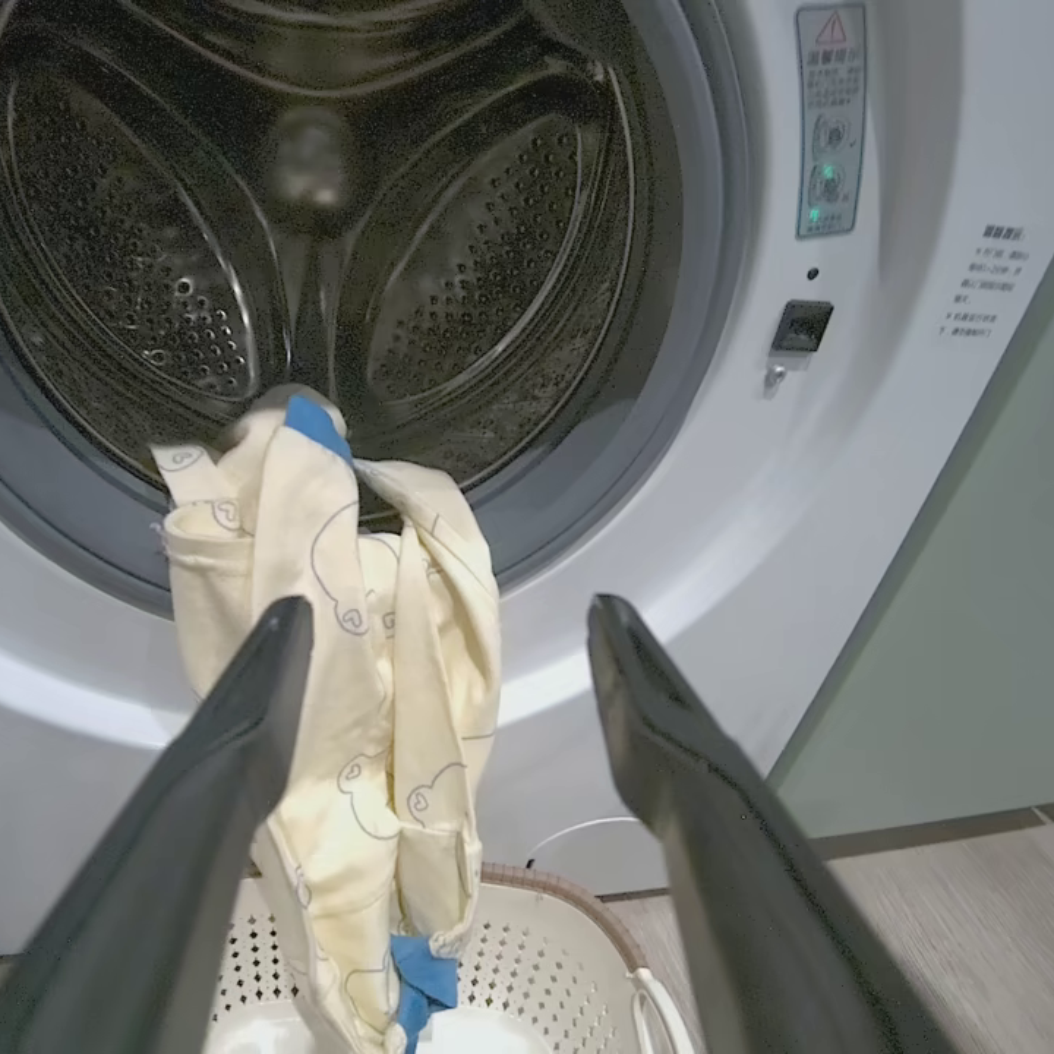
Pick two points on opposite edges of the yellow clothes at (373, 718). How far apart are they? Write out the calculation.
Real span ≈ 31.7 cm
Edges: (266, 396), (456, 968)
Span in pixels = √((456 - 266)² + (968 - 396)²) = 603 px
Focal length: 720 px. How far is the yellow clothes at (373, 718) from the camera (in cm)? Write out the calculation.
Depth = focal length × real span / span in pixels = 720 × 31.7 / 603 = 37.9 cm
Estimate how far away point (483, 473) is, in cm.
40.6
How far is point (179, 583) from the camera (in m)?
0.328
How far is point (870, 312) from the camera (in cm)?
30.4
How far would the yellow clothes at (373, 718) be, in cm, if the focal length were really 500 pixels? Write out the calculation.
Depth = focal length × real span / span in pixels = 500 × 31.7 / 603 = 26.3 cm
